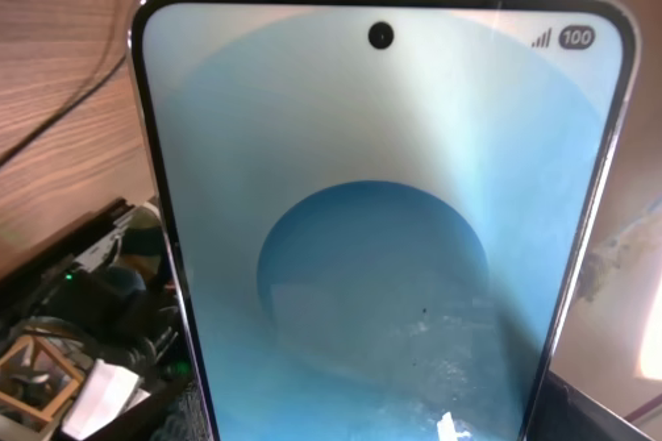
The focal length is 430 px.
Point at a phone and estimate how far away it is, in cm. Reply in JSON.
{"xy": [383, 132], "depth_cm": 6.7}
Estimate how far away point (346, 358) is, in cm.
8.4
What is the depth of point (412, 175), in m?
0.069
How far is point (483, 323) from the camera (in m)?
0.081
